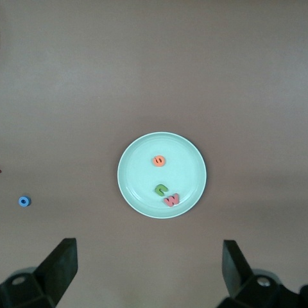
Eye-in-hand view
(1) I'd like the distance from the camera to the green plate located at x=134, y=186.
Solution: about 0.581 m
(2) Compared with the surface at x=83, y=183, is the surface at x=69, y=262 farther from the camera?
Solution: nope
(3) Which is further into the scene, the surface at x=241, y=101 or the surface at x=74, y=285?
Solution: the surface at x=74, y=285
